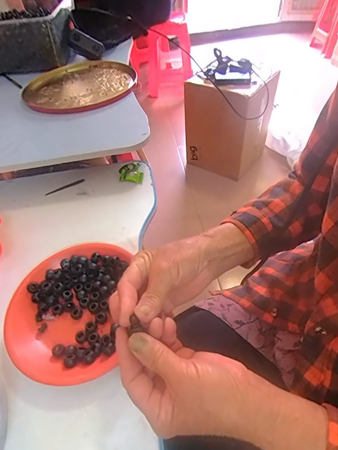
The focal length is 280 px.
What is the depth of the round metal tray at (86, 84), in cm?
78.4
